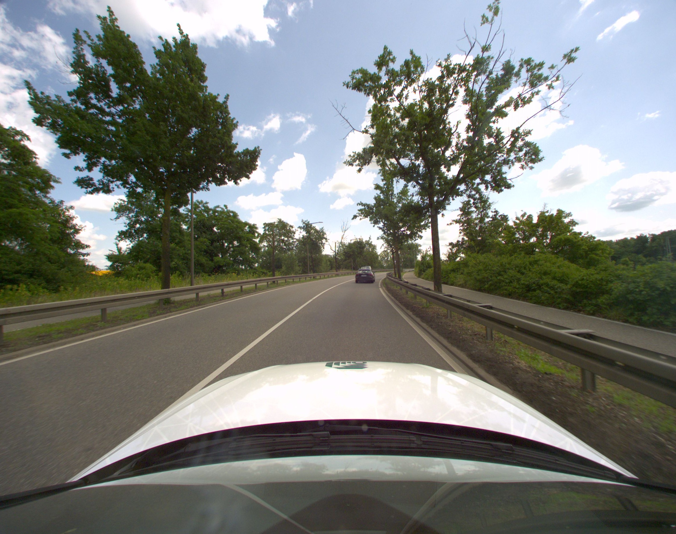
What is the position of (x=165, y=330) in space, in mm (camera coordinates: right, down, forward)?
(-4241, 1544, 6060)

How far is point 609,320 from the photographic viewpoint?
19.2ft

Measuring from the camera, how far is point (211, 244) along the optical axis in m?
38.1

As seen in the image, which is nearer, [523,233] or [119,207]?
[523,233]

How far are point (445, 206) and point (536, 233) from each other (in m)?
7.18

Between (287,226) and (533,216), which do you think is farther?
(287,226)

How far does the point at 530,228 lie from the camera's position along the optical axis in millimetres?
12962

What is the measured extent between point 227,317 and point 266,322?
1.56m

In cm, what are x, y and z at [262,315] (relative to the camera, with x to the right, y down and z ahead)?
(-255, 156, 804)

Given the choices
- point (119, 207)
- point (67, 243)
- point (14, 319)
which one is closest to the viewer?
point (14, 319)

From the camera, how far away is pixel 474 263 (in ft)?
54.1

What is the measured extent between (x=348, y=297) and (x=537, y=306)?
7.41 m

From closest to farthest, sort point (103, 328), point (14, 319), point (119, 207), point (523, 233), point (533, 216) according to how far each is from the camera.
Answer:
point (14, 319), point (103, 328), point (523, 233), point (533, 216), point (119, 207)

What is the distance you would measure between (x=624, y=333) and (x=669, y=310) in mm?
1165

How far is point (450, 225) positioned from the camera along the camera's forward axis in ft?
63.0

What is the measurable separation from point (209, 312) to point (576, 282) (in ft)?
36.7

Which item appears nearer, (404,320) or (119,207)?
(404,320)

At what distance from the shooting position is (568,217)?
1337 cm

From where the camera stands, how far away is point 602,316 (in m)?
6.19

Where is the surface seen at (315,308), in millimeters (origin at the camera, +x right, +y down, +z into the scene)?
(-991, 1573, 9305)

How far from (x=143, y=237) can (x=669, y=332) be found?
34.2m

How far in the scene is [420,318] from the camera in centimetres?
697

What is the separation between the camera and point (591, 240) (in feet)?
40.1
